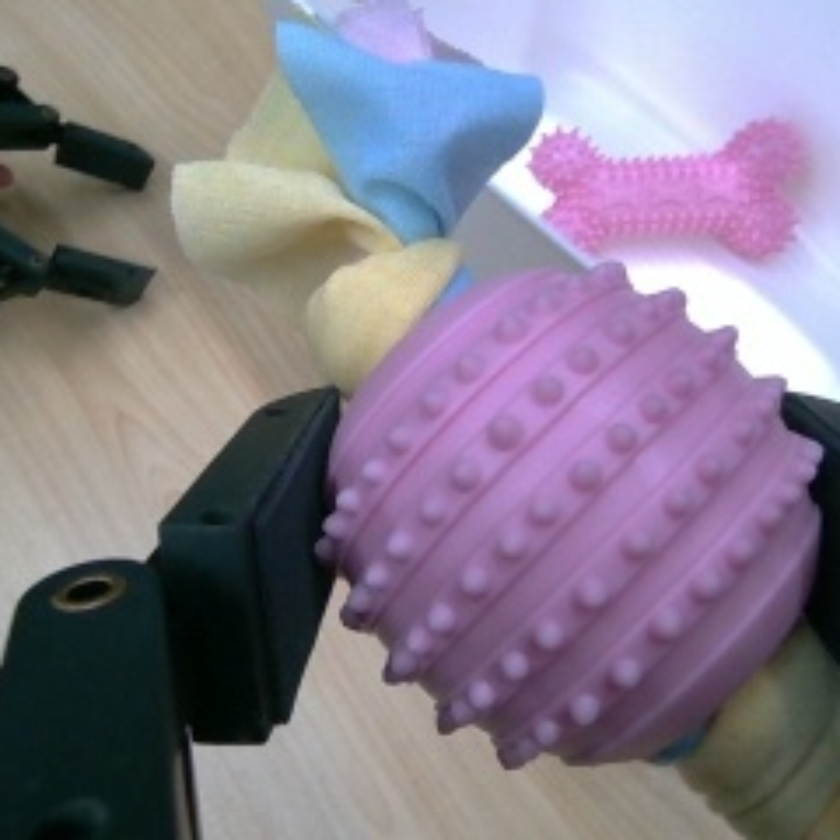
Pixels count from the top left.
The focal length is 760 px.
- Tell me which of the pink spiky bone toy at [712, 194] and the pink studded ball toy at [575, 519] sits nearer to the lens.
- Looks like the pink studded ball toy.
